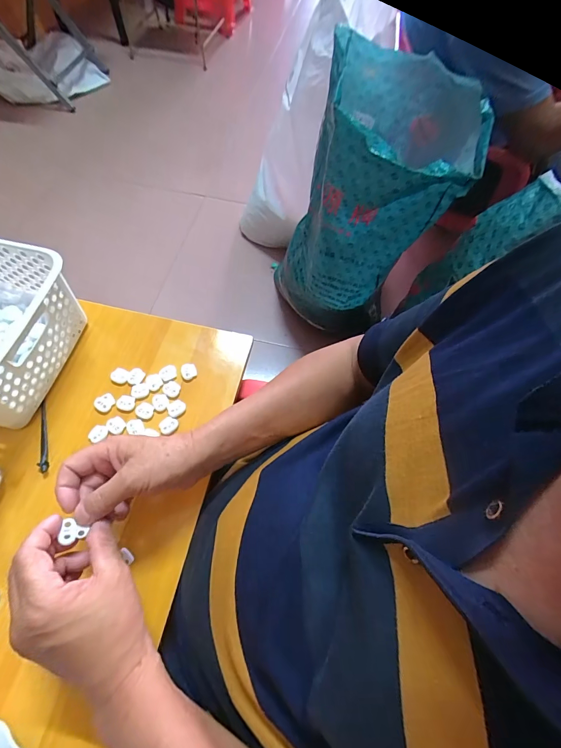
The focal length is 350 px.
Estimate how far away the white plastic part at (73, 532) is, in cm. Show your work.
Endpoints: (58, 532), (88, 532)
True size ≈ 2.7 cm
Apparent size = 88 − 58 = 30 px
Distance = focal length × true size ÷ apparent size = 350 × 2.7 ÷ 30 = 31.5 cm
